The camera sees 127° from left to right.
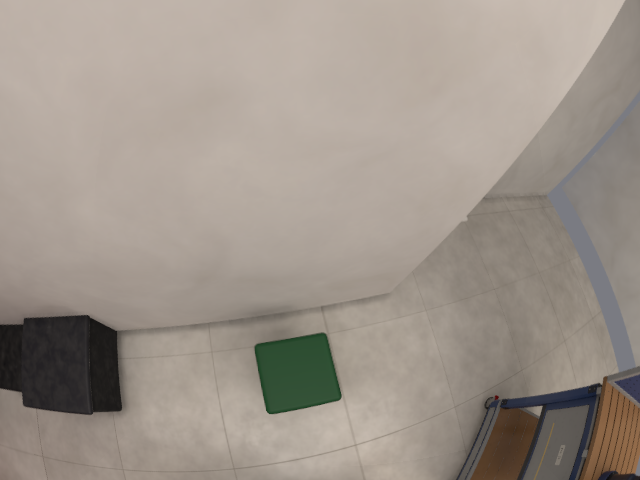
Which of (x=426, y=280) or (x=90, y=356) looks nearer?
(x=90, y=356)

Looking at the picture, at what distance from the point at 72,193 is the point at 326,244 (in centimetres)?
68.0

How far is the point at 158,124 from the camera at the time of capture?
0.370 meters

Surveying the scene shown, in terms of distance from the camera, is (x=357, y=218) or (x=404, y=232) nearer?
(x=357, y=218)

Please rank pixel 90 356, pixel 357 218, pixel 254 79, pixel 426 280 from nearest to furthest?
1. pixel 254 79
2. pixel 357 218
3. pixel 90 356
4. pixel 426 280

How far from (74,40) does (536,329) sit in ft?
8.214

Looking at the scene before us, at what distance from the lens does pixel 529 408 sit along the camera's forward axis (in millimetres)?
1313

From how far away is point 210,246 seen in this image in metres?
0.718

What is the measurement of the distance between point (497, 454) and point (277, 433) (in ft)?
3.844

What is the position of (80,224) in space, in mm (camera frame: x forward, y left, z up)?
(496, 541, 35)

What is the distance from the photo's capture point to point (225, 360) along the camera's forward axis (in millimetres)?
1284

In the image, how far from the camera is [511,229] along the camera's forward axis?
80.03 inches

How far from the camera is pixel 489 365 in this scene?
144.6cm

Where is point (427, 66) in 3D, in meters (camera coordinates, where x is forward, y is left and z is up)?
(0.382, -0.172, 0.277)

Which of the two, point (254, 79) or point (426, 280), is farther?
point (426, 280)

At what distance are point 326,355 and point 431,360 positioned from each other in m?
0.749

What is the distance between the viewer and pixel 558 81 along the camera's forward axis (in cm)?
41.5

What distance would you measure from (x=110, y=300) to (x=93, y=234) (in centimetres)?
48.3

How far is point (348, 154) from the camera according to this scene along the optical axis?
539mm

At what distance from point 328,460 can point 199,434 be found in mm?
628

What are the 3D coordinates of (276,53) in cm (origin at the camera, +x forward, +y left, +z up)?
(32.7, 5.8, 24.8)

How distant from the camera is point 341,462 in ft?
3.631

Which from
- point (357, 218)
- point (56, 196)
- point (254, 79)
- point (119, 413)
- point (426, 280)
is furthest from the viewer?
point (426, 280)
